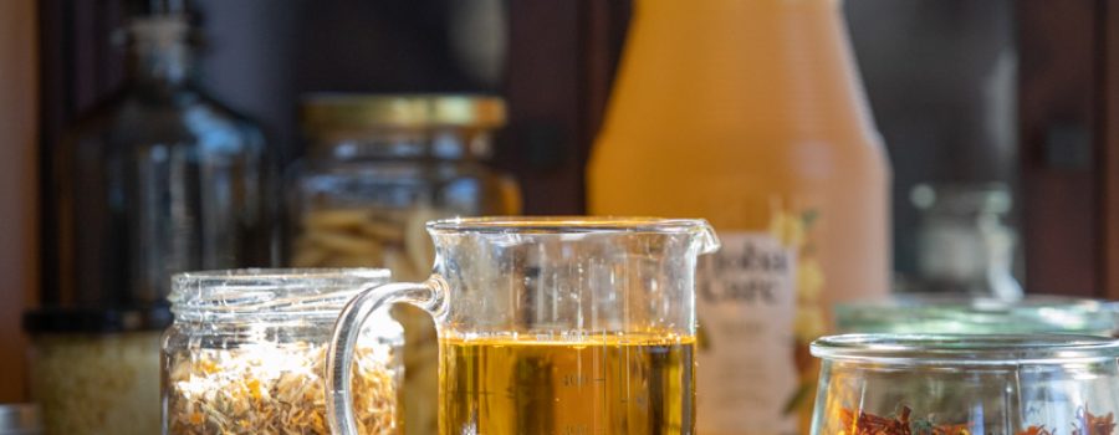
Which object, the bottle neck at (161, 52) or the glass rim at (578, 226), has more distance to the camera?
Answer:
the bottle neck
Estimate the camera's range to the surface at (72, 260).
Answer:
93.2 cm
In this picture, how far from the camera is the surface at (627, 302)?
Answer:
69.0 cm
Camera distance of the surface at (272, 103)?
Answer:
101.7 cm
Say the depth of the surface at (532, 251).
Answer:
68.9 cm
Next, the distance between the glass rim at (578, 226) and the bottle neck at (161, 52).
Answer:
30.5 cm
